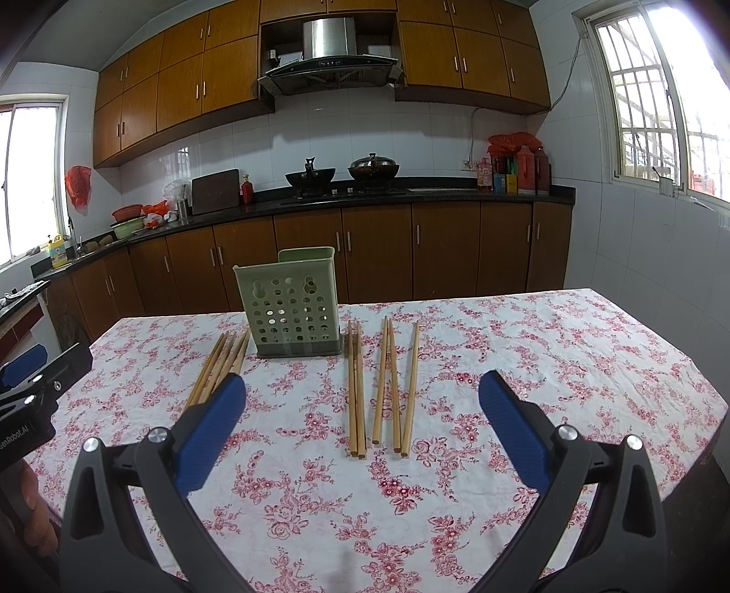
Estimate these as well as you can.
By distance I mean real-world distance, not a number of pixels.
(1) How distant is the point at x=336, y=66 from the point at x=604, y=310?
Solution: 1.734m
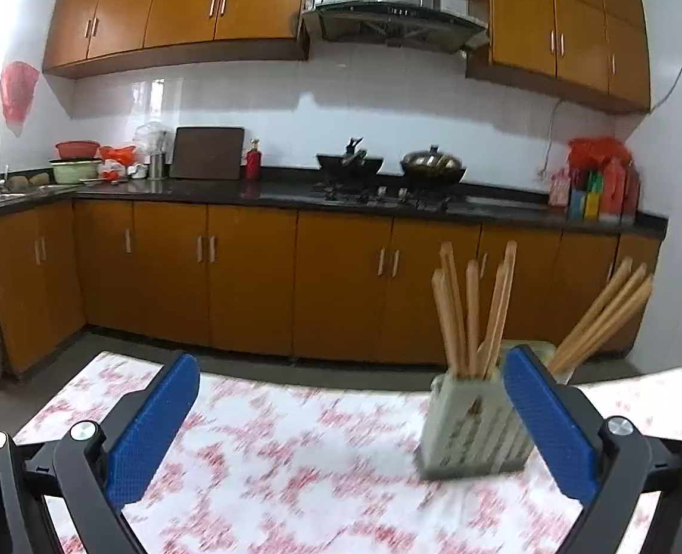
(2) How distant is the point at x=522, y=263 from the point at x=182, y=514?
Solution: 1.576m
